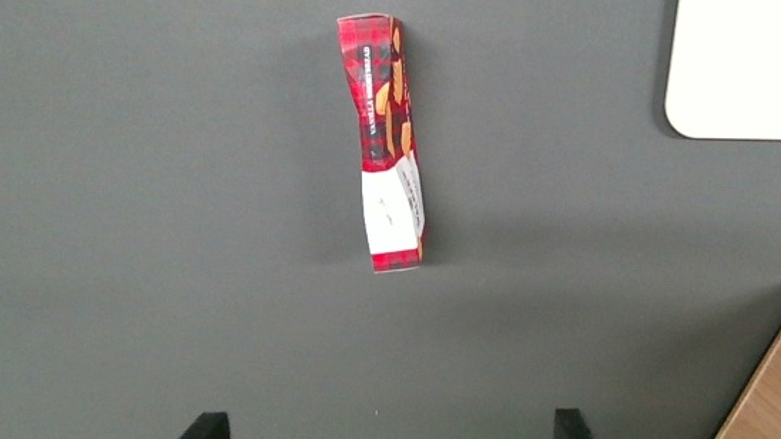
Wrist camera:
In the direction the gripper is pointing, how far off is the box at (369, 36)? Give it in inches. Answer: Approx. 11.9 inches.
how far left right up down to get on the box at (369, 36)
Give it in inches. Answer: Left 1.3 inches and up 6.4 inches.
